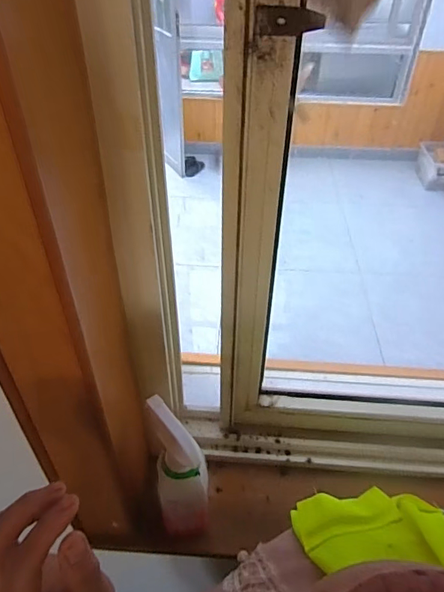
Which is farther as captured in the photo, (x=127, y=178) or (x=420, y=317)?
(x=420, y=317)

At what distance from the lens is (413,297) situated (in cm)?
270.3

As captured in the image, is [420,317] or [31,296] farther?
[420,317]

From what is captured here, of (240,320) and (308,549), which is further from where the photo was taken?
(240,320)

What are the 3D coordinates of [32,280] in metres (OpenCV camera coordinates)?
(-0.132, -0.010, 0.310)

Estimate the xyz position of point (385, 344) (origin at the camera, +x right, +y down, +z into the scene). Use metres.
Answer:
(0.846, 0.249, 2.314)

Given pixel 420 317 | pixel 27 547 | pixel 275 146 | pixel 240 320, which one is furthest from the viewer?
pixel 420 317

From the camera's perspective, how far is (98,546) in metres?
0.58

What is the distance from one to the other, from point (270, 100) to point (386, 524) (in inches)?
13.51

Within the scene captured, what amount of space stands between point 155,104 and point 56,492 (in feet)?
1.06

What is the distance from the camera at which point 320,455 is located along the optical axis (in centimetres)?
68.6

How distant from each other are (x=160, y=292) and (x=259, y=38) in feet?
0.82

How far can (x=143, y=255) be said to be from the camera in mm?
432

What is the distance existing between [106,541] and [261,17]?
2.032 feet

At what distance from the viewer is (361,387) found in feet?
2.38

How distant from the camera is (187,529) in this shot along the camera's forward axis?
0.60 m

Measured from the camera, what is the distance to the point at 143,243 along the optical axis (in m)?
0.42

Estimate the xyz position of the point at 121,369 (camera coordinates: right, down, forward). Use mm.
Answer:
(-111, 82, 491)

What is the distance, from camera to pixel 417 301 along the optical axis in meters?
2.70

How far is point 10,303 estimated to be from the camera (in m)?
0.33

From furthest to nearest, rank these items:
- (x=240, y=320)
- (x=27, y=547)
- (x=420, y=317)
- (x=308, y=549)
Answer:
(x=420, y=317) > (x=240, y=320) > (x=308, y=549) > (x=27, y=547)

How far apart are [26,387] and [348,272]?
258.5 cm

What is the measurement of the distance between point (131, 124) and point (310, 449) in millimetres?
557
